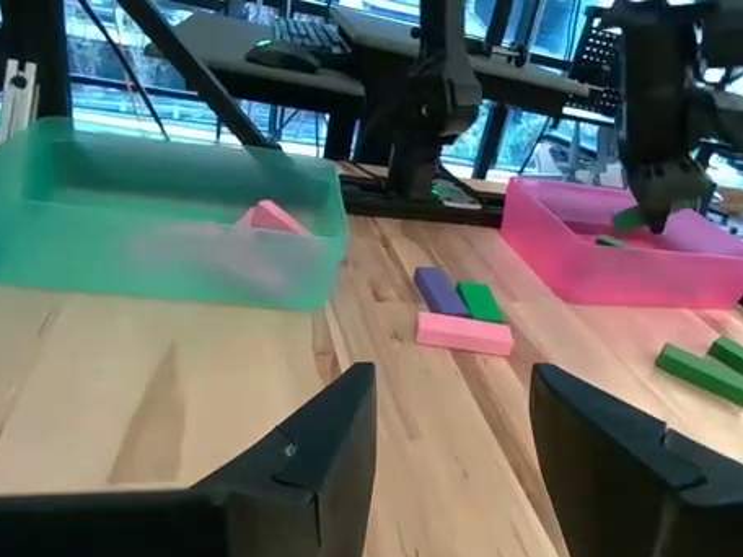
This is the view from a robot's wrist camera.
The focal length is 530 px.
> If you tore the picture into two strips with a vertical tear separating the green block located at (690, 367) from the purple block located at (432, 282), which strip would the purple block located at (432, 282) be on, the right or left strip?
Left
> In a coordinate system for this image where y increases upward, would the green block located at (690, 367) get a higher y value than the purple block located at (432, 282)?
No
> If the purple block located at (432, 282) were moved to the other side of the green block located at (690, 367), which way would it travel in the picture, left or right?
Right
